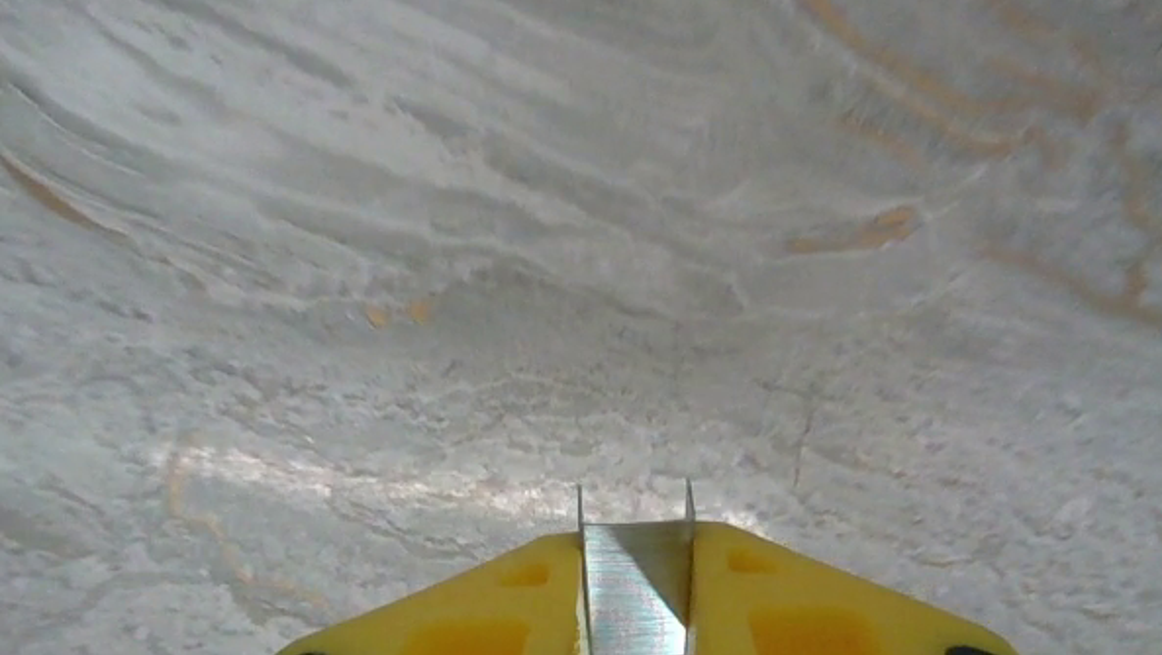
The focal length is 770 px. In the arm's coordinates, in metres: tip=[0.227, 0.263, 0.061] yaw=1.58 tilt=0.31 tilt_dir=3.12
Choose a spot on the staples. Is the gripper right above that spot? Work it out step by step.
Staples: pixel (633, 593)
Spot straight below the gripper: (638, 569)
Error right in the picture ≈ -0.001 m
Error up in the picture ≈ -0.002 m
Picture right, in the arm's axes = (cos(yaw), sin(yaw)) = (cos(1.58), sin(1.58)) = (-0.009, 1.000)
Picture up, in the arm's axes = (-sin(yaw), cos(yaw)) = (-1.000, -0.009)
Move = error right · picture right + error up · picture up = -0.001 · (-0.009, 1.000) + (-0.002) · (-1.000, -0.009) = (0.002, -0.001) m
Target = tip + move = (0.227, 0.263) + (0.002, -0.001) = (0.229, 0.262) m
Length of the move = √(0.002² + (-0.001)²) = 0.002 m
Lined up (within 0.02 m)? 0.002 < 0.02, so yes
